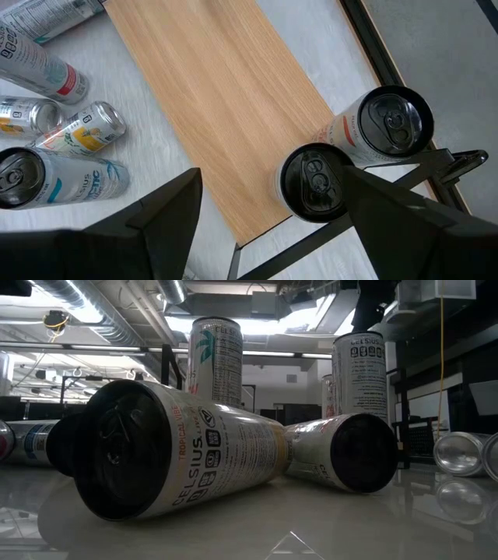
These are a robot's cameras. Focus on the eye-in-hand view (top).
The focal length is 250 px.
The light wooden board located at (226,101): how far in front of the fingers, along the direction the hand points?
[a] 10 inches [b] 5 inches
a
